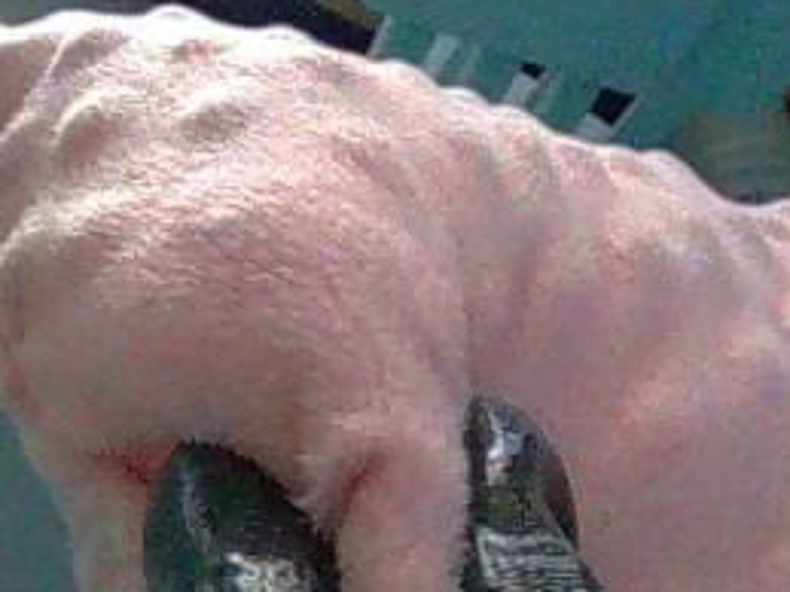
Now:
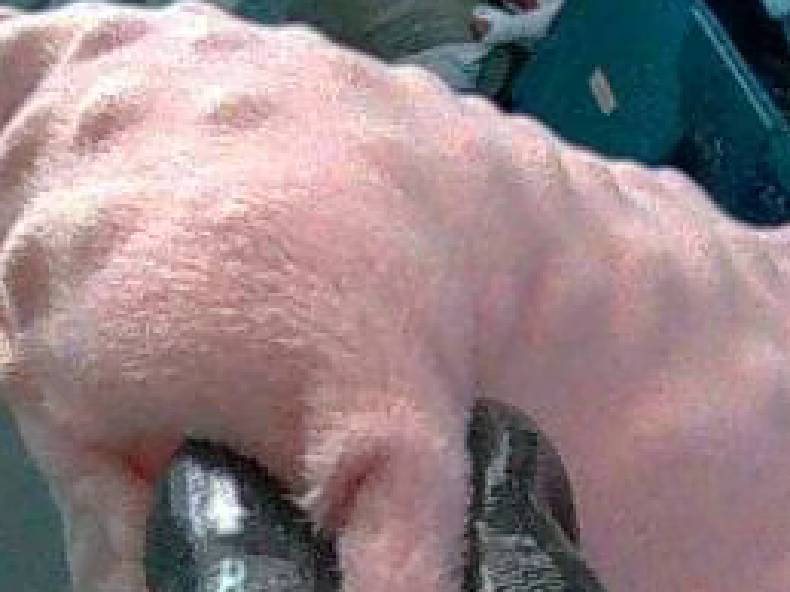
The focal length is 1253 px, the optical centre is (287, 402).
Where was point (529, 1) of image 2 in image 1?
out of view
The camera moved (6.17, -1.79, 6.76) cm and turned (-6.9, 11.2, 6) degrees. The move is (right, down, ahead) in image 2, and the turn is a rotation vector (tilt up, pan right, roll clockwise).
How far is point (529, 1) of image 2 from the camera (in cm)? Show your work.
Same point in image 1: out of view, so can't triangulate
Estimated depth ≈ 125.1 cm
